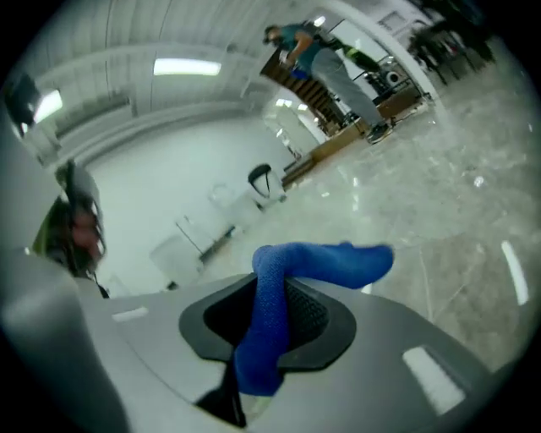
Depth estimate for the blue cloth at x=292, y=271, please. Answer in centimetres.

8.4

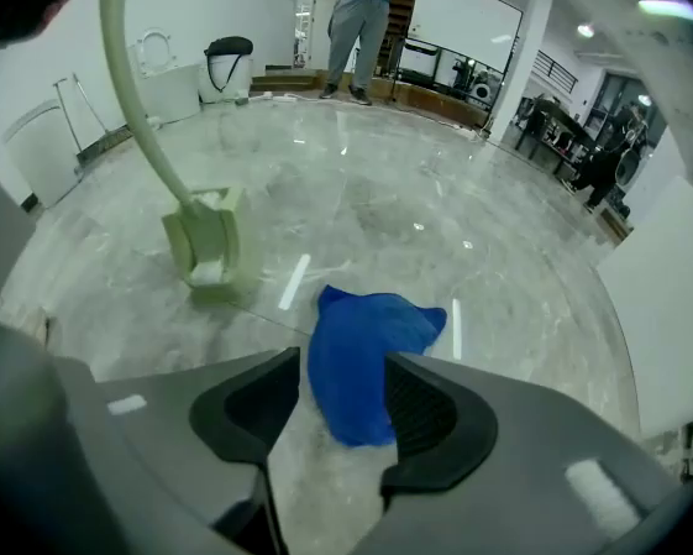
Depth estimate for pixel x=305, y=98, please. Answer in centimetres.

122.7

